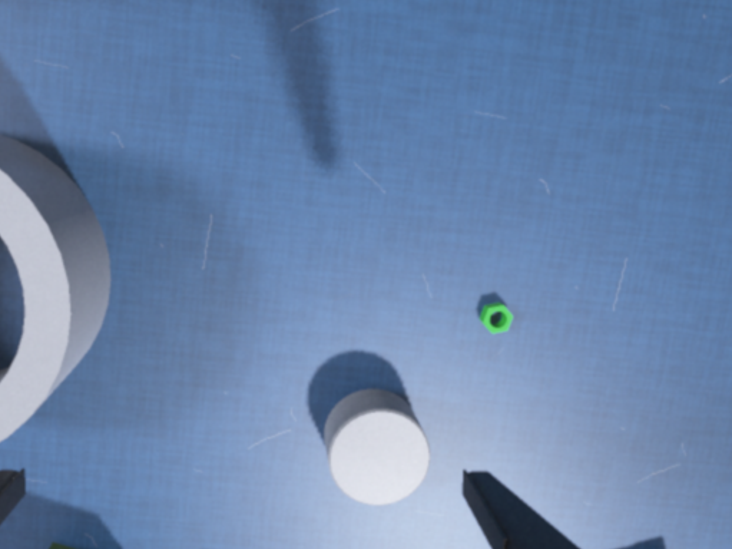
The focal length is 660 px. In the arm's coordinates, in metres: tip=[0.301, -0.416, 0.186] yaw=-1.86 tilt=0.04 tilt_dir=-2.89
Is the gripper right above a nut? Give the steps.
Nut: pixel (502, 323)
Where the gripper would land: (254, 362)
Error right in the image ≈ 0.091 m
Error up in the image ≈ 0.016 m
Image right, in the arm's axes = (cos(yaw), sin(yaw)) = (cos(-1.86), sin(-1.86)) = (-0.285, -0.958)
Image up, in the arm's axes = (-sin(yaw), cos(yaw)) = (0.958, -0.285)
Move = error right × image right + error up × image up = 0.091 × (-0.285, -0.958) + 0.016 × (0.958, -0.285) = (-0.011, -0.092) m
Target = tip + move = (0.301, -0.416) + (-0.011, -0.092) = (0.290, -0.508) m
Distance to move = √((-0.011)² + (-0.092)²) = 0.093 m
Lined up (within 0.02 m)? 0.093 ≥ 0.02, so no
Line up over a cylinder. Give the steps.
Cylinder: pixel (376, 447)
Where the gripper would land: (254, 362)
Error right in the image ≈ 0.043 m
Error up in the image ≈ -0.025 m
Image right, in the arm's axes = (cos(yaw), sin(yaw)) = (cos(-1.86), sin(-1.86)) = (-0.285, -0.958)
Image up, in the arm's axes = (-sin(yaw), cos(yaw)) = (0.958, -0.285)
Move = error right × image right + error up × image up = 0.043 × (-0.285, -0.958) + (-0.025) × (0.958, -0.285) = (-0.036, -0.034) m
Target = tip + move = (0.301, -0.416) + (-0.036, -0.034) = (0.265, -0.450) m
Distance to move = √((-0.036)² + (-0.034)²) = 0.050 m
Lined up already (within 0.02 m)? 0.050 ≥ 0.02, so no
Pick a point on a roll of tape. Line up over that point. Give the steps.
Roll of tape: pixel (49, 255)
Where the gripper would land: (254, 362)
Error right in the image ≈ -0.058 m
Error up in the image ≈ 0.047 m
Image right, in the arm's axes = (cos(yaw), sin(yaw)) = (cos(-1.86), sin(-1.86)) = (-0.285, -0.958)
Image up, in the arm's axes = (-sin(yaw), cos(yaw)) = (0.958, -0.285)
Move = error right × image right + error up × image up = -0.058 × (-0.285, -0.958) + 0.047 × (0.958, -0.285) = (0.062, 0.042) m
Target = tip + move = (0.301, -0.416) + (0.062, 0.042) = (0.363, -0.374) m
Distance to move = √(0.062² + 0.042²) = 0.075 m
Lined up already (within 0.02 m)? 0.075 ≥ 0.02, so no
